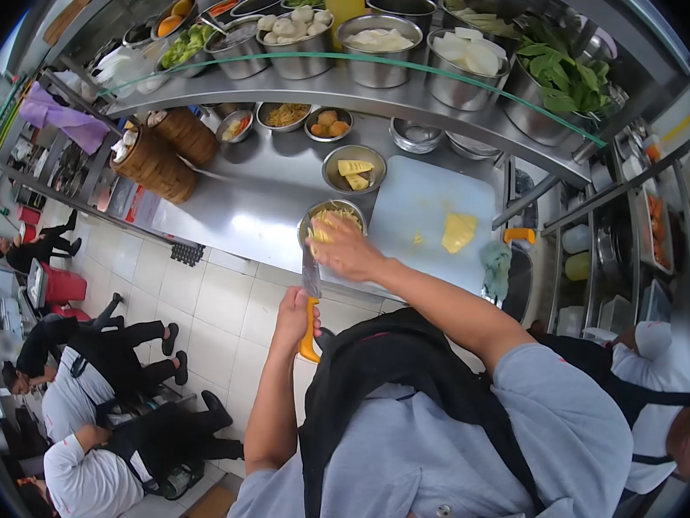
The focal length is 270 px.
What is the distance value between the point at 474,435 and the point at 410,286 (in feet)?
1.016

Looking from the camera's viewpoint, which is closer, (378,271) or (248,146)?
(378,271)

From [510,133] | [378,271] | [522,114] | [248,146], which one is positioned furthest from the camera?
[248,146]

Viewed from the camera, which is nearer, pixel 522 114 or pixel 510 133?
pixel 522 114

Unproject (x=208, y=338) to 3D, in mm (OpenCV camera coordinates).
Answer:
(-885, 508, 1504)

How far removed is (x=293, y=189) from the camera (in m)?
0.772

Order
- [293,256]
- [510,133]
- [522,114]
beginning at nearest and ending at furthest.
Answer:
[522,114] < [510,133] < [293,256]

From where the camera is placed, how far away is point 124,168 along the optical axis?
1.684 feet

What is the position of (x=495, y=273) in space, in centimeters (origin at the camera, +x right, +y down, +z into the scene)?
(40.7, 3.7, 63.7)

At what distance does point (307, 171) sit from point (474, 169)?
1.805 ft

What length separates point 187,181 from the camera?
2.536 ft

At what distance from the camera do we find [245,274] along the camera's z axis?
61.94 inches

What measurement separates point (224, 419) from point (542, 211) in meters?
2.631

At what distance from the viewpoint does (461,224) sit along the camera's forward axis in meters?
0.675

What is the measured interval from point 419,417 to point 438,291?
24.2cm

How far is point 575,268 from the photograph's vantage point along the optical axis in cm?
101.5

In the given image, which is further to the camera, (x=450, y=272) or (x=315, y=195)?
(x=315, y=195)

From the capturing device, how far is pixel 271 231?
2.483 feet

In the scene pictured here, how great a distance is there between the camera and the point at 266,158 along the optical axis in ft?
2.681

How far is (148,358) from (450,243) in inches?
81.30

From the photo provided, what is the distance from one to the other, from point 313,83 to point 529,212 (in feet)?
3.865

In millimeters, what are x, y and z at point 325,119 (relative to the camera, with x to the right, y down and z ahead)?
(-60, -444, 760)

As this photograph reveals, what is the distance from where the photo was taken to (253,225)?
0.771m
